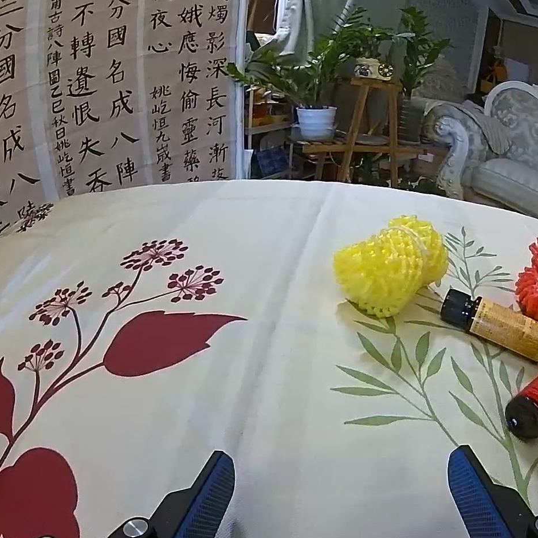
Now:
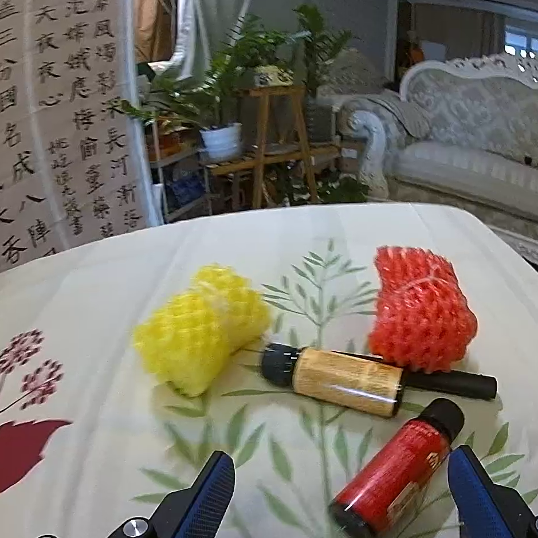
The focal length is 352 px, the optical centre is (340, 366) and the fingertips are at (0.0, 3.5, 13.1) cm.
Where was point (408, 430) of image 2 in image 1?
out of view
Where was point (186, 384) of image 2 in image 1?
[381, 305]
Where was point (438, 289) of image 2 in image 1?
out of view
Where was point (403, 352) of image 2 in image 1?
out of view
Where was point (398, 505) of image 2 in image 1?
out of view
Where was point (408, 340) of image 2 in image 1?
out of view
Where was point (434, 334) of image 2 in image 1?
out of view
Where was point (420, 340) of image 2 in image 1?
out of view
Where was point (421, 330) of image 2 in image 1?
out of view
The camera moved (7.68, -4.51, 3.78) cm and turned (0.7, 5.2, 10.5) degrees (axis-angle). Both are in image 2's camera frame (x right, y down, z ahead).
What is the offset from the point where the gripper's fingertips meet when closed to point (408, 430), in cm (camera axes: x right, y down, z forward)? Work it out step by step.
Same point in image 1: out of view, so can't triangulate
Depth by eye ≈ 14.1 cm
Right of the camera = (x - centre x) × depth / focal length = (408 - 340) × 14.1 / 352 = 2.7 cm
Down from the camera = (y - centre y) × depth / focal length = (430 - 366) × 14.1 / 352 = 2.6 cm
From the fingertips = (right, down, depth) - fingertips = (2.7, 2.6, 14.1) - (0.0, 3.5, 13.1) = (2.7, -0.9, 1.0) cm
If I closed now, would that point be between the fingertips? maybe
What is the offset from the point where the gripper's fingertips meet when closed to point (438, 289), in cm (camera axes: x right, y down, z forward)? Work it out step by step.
Same point in image 1: out of view, so can't triangulate
Depth by eye ≈ 15.8 cm
Right of the camera ≈ 4.6 cm
Down from the camera ≈ -3.6 cm
From the fingertips = (right, down, depth) - fingertips = (4.6, -3.6, 15.8) - (0.0, 3.5, 13.1) = (4.6, -7.1, 2.7) cm
If I closed now, would that point be between the fingertips? no
